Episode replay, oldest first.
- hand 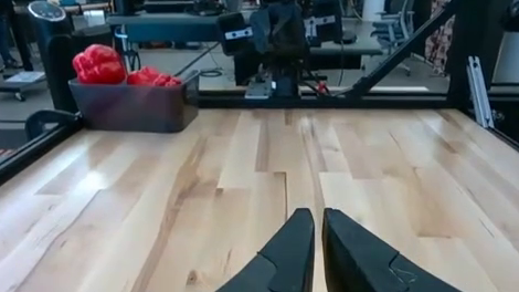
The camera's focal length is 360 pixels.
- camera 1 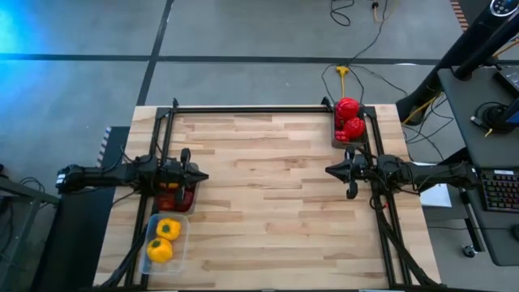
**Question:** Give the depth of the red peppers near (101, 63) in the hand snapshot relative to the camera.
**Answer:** In camera coordinates, the red peppers near (101, 63) in the hand snapshot has a depth of 60.4 centimetres.

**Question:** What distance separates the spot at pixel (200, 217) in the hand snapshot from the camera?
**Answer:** The spot at pixel (200, 217) in the hand snapshot has a depth from the camera of 39.1 centimetres.

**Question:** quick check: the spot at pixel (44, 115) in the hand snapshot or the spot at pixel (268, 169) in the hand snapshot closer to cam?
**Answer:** Of the spot at pixel (268, 169) in the hand snapshot and the spot at pixel (44, 115) in the hand snapshot, the one nearer the lens is the spot at pixel (268, 169) in the hand snapshot.

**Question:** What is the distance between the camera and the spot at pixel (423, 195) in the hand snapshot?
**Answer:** Seen from the camera, the spot at pixel (423, 195) in the hand snapshot lies at a depth of 41.7 centimetres.

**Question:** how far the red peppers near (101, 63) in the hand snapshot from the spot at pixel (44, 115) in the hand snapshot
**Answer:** A straight line from the red peppers near (101, 63) in the hand snapshot to the spot at pixel (44, 115) in the hand snapshot would be 12.9 centimetres long.

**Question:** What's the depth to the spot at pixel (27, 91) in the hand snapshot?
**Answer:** The spot at pixel (27, 91) in the hand snapshot sits 387.2 centimetres from the camera.

